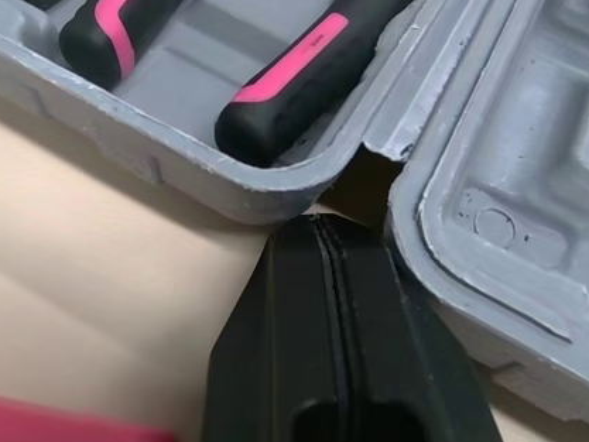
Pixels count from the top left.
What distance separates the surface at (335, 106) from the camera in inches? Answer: The surface at (335, 106) appears at a camera distance of 3.9 in.
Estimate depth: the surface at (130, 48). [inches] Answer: The distance between the lens and the surface at (130, 48) is 4.0 in.
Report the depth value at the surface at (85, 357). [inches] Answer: From where the picture was taken, the surface at (85, 357) is about 3.4 in away.
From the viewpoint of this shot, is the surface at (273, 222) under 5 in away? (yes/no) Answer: yes
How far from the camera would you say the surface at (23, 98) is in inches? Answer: The camera depth at the surface at (23, 98) is 3.9 in.
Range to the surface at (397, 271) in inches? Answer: In this image, the depth of the surface at (397, 271) is roughly 3.0 in.
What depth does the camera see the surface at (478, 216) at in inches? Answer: The distance between the lens and the surface at (478, 216) is 4.0 in.
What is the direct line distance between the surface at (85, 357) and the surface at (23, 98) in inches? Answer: A string stretched from the surface at (85, 357) to the surface at (23, 98) would measure 1.9 in.
